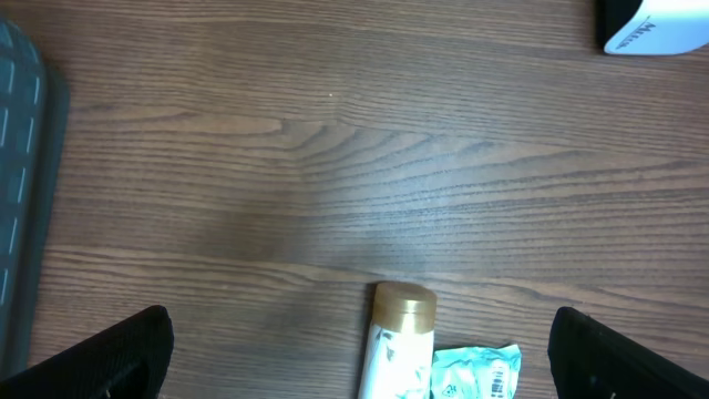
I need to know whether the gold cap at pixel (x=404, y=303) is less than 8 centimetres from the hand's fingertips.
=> No
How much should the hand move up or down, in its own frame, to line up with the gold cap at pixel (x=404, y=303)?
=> Down by 10.9 centimetres
